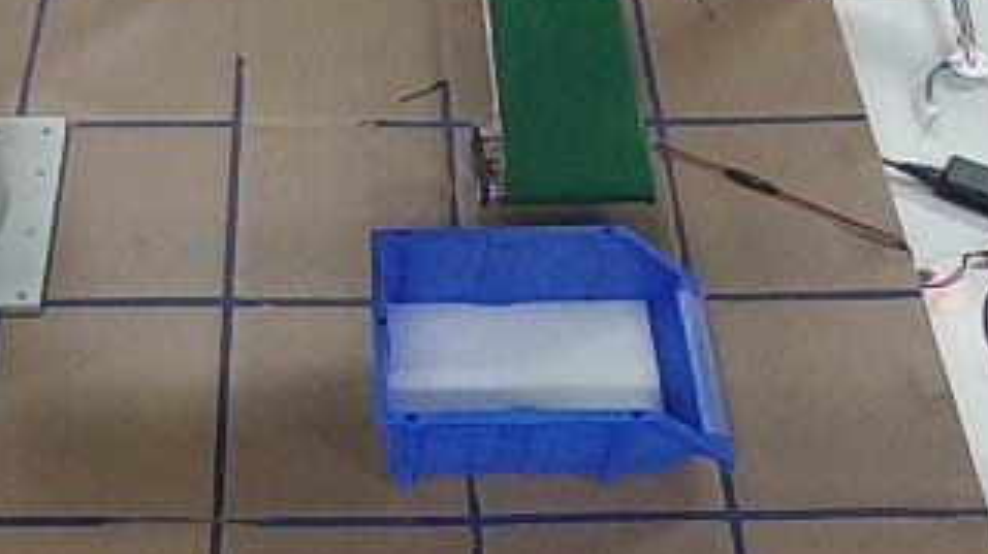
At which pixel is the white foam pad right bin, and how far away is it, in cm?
(438, 354), 111.2 cm
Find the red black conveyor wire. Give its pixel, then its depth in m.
(741, 177), 1.255 m
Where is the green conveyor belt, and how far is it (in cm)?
(568, 116), 121.3 cm
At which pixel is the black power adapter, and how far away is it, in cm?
(974, 184), 132.4 cm
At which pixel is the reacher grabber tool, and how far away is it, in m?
(967, 60), 1.427 m
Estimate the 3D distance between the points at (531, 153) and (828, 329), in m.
0.349
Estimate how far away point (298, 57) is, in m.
1.346
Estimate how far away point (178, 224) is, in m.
1.230
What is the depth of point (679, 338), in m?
1.087
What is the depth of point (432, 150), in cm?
127.4
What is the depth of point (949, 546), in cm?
104.1
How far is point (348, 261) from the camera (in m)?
1.200
